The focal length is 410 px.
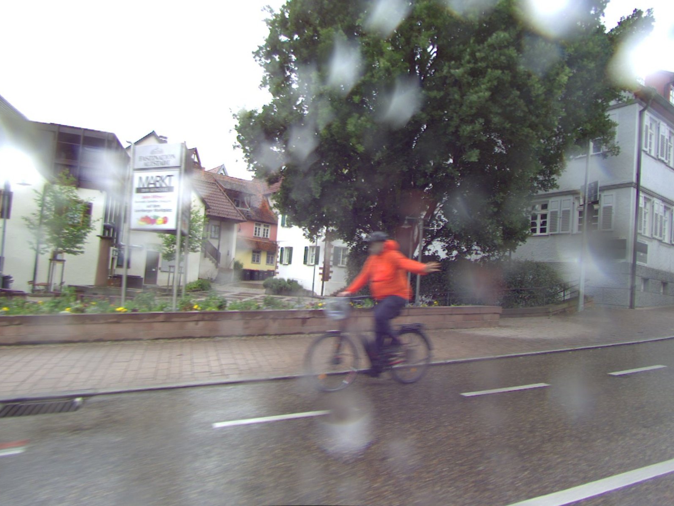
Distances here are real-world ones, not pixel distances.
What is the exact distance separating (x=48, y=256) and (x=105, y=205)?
14.8 feet

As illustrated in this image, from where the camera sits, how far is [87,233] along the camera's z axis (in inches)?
861

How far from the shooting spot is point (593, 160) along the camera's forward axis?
16.4m

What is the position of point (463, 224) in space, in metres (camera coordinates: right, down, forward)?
(3.36, -0.73, 11.34)

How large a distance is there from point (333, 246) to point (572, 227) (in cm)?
1557

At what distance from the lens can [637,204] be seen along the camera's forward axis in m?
15.8

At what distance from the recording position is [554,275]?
14.1 m

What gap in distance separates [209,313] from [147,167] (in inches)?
136

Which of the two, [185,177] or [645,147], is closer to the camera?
[185,177]

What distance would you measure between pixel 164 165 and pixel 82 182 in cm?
1584

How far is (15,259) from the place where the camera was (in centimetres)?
2071

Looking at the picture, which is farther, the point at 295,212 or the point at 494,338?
the point at 295,212

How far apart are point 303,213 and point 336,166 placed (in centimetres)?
257

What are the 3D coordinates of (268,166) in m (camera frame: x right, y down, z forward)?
(-2.43, -2.90, 14.42)

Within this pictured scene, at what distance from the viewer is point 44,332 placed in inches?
266

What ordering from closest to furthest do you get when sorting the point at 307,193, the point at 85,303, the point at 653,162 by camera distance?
the point at 85,303 < the point at 307,193 < the point at 653,162

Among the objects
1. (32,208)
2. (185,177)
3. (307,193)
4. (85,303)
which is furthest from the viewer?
(32,208)

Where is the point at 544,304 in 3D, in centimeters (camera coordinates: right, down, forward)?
(643, 154, 1333)

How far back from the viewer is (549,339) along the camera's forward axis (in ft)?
28.6

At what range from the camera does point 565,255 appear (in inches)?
666

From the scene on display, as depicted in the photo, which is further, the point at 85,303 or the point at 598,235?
the point at 598,235

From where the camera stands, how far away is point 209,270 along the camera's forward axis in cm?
3424

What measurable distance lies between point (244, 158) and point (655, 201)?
15785mm
